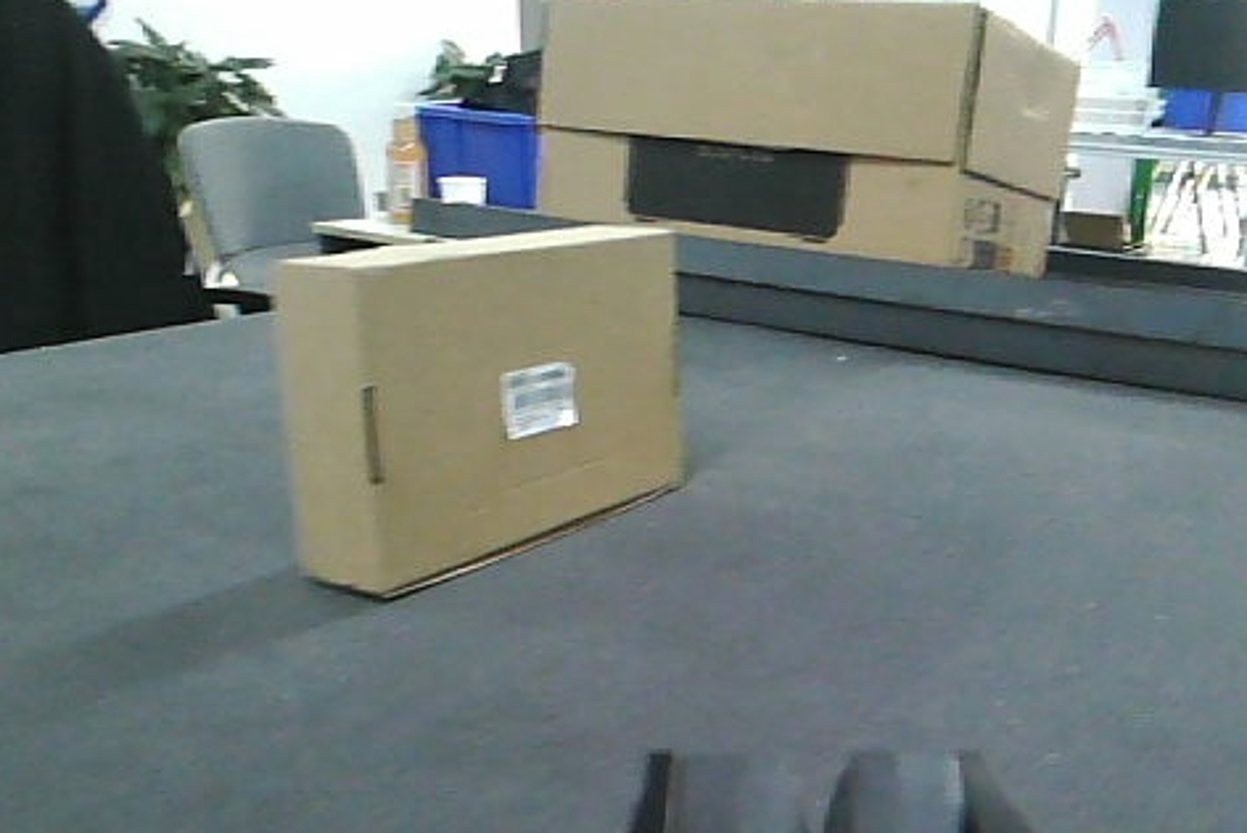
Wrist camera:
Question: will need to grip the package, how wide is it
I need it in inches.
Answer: 6.0

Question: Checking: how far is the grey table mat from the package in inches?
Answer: 10.9

